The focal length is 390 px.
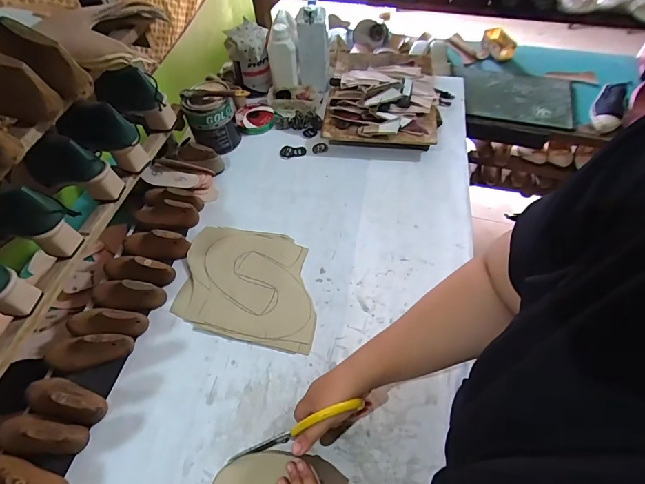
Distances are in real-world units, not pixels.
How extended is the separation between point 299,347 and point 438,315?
261 millimetres

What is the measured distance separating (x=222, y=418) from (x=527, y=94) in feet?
4.22

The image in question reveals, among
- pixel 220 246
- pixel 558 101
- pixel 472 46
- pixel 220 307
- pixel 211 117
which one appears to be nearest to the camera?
pixel 220 307

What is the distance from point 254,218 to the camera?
2.638ft

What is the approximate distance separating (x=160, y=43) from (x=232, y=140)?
2.092ft

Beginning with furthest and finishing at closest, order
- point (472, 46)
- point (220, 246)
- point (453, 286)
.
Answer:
point (472, 46)
point (220, 246)
point (453, 286)

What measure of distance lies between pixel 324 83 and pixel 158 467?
3.105 feet

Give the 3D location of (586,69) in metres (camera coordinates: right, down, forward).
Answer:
(0.879, -0.576, 1.302)

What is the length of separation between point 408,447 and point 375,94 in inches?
28.41

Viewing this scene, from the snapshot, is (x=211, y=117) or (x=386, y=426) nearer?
(x=386, y=426)

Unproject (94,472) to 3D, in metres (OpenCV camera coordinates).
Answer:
(-0.329, 0.331, 0.548)

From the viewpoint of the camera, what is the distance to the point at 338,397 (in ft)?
1.64

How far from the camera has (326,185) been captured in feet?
2.81

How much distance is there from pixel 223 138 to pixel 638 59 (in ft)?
4.49

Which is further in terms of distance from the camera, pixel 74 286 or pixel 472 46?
pixel 472 46

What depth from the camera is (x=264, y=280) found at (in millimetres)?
706

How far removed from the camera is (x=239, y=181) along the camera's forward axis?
2.828 feet

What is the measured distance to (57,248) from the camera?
61.7cm

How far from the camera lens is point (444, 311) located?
0.48m

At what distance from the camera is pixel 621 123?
1.12 meters

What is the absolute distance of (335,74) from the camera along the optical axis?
1026 mm

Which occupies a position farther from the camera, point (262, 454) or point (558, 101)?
point (558, 101)

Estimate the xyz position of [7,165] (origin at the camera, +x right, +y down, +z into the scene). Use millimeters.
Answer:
(-389, -94, 467)
